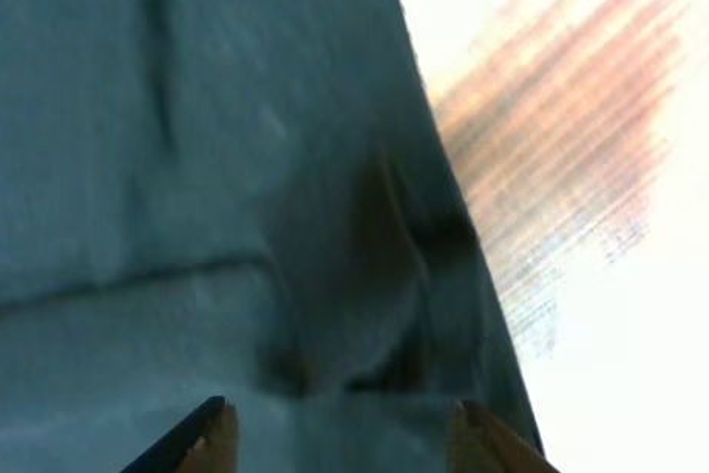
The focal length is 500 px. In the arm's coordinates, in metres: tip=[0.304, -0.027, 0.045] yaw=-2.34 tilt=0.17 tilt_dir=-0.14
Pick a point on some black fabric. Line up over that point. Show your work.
Black fabric: at (161, 223)
Spot straight below the gripper: (358, 313)
Gap right in the picture ≈ -0.058 m
Gap up in the picture ≈ 0.024 m
Picture right, in the arm's axes = (cos(yaw), sin(yaw)) = (cos(-2.34), sin(-2.34)) = (-0.696, -0.718)
Picture up, in the arm's axes = (-sin(yaw), cos(yaw)) = (0.718, -0.696)
Move = gap right * picture right + gap up * picture up = -0.058 * (-0.696, -0.718) + 0.024 * (0.718, -0.696) = (0.058, 0.025) m
Goal = tip + move = (0.304, -0.027) + (0.058, 0.025) = (0.362, -0.002) m
Distance to move = sqrt(0.058^2 + 0.025^2) = 0.063 m
Lined up to begin with (within 0.02 m)? 0.063 >= 0.02, so no
